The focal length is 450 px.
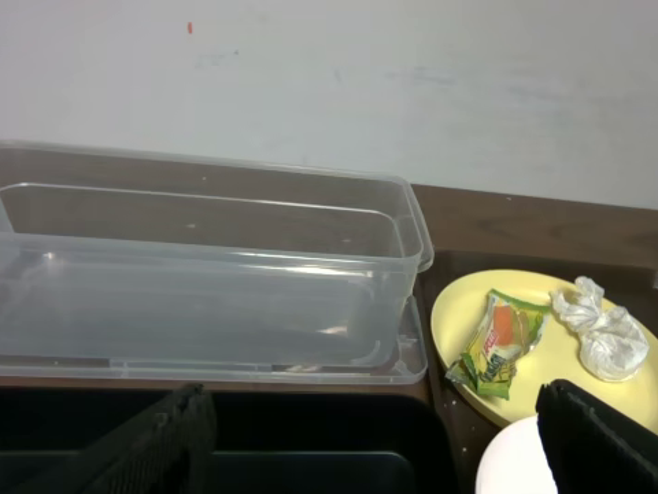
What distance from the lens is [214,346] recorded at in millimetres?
303

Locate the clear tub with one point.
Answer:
(180, 261)

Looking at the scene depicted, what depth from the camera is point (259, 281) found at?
271mm

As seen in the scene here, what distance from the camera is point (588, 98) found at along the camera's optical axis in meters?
0.530

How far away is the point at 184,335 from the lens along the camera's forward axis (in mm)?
298

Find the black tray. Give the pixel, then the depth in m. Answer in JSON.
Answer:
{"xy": [317, 439], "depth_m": 0.257}

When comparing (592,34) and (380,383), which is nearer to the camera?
(380,383)

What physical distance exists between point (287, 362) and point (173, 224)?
16.4 centimetres

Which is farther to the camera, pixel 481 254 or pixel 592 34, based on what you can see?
pixel 592 34

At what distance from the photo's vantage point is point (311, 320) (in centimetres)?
29.0

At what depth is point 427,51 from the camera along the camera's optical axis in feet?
1.698

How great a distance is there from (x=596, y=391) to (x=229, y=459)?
0.831 feet

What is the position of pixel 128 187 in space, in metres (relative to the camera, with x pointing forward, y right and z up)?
(0.379, -0.162, 0.048)

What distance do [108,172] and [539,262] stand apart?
410 mm

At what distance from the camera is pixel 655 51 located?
1.631ft

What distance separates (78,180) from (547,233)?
0.481 meters

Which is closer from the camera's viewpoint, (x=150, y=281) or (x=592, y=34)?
(x=150, y=281)

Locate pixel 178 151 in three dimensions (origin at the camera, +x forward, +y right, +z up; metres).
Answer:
(0.599, -0.193, 0.124)

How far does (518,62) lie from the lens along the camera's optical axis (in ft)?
1.689

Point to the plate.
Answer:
(549, 378)
